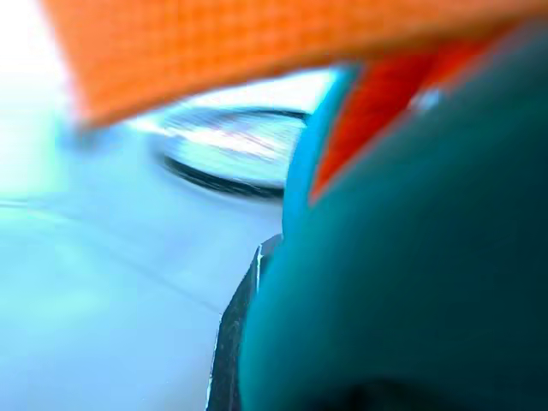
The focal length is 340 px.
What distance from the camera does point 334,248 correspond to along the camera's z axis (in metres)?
0.071

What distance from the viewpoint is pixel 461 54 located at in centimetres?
7.6

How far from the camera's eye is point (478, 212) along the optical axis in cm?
6.1

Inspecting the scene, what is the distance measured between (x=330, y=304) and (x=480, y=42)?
67mm

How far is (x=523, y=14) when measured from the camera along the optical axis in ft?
0.229

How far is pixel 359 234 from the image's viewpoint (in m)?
0.069

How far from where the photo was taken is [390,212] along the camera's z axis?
0.067m

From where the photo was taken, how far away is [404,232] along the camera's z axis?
67mm

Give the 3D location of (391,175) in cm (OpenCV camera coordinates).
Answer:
(2.4, -0.6, 6.7)

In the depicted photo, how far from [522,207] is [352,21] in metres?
0.056

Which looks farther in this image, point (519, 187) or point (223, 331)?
point (223, 331)

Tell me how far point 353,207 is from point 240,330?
0.120 feet

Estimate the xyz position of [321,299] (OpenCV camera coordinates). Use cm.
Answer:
(1.1, 2.0, 7.0)

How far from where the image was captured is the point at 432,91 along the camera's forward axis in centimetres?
6.7

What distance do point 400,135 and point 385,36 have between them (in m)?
0.027

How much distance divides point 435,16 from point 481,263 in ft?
0.180

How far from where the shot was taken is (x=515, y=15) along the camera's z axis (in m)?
0.072

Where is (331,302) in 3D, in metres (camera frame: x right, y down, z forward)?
(0.013, 0.020, 0.070)
